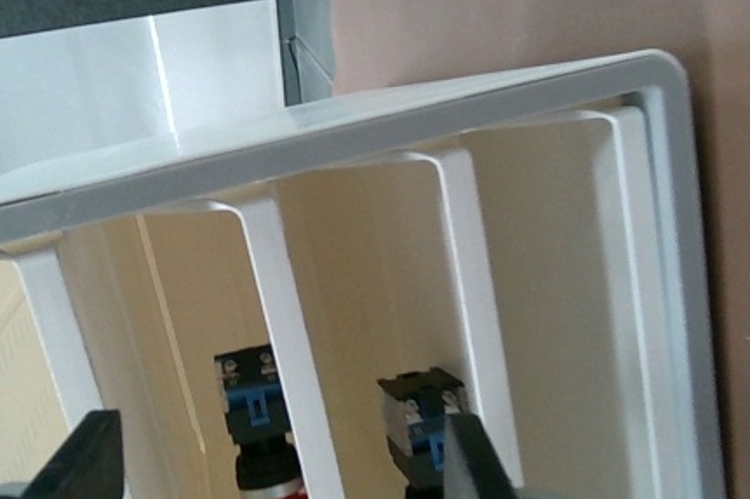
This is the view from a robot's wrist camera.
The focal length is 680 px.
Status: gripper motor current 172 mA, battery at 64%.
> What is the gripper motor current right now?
172 mA
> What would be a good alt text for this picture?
Two black and blue electrical parts sit in separate sections of a white divided container, with dark gripper tips at the bottom edge.
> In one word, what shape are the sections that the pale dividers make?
Rectangular
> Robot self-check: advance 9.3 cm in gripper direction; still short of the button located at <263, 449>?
Yep
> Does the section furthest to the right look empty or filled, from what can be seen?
The part of it in view looks empty.
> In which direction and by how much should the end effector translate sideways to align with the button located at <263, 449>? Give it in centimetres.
Estimate: 1.7 cm left.
